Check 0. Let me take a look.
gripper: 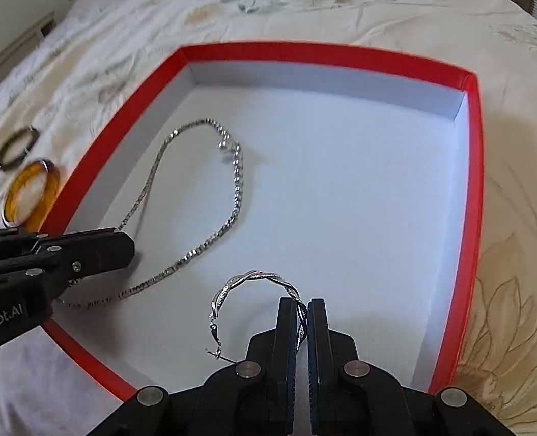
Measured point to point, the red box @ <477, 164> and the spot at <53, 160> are 32.8 cm apart.
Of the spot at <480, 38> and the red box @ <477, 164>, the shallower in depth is the red box @ <477, 164>.
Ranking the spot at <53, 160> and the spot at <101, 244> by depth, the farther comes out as the spot at <53, 160>.
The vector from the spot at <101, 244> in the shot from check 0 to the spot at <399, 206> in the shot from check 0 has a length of 14.9 cm.
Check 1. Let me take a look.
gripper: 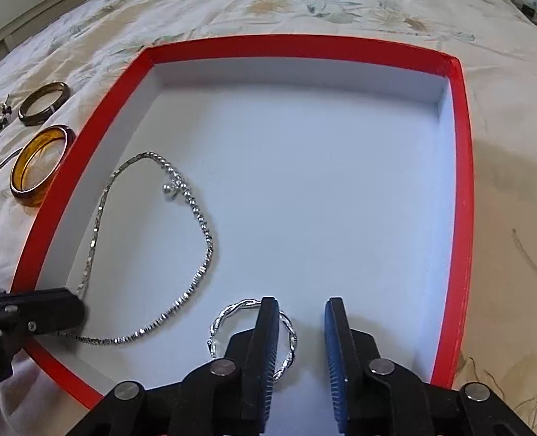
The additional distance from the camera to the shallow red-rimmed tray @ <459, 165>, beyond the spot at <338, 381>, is 4.1 cm.
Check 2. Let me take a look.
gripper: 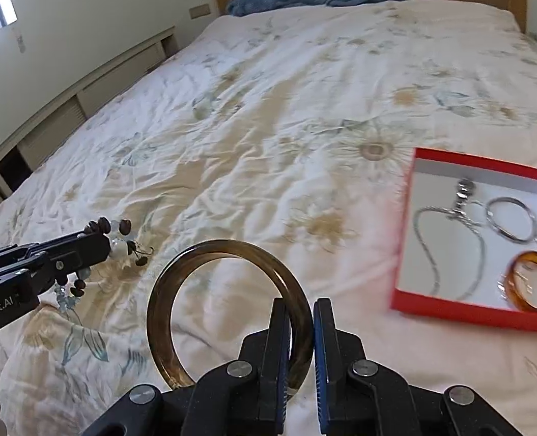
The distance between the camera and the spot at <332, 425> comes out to 6.3 cm.
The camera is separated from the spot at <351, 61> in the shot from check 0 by 17.4 cm.
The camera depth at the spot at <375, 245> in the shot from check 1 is 13.3 cm.
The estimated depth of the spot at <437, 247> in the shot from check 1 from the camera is 12.5 cm.
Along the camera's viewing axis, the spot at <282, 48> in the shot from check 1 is 16.9 cm out.
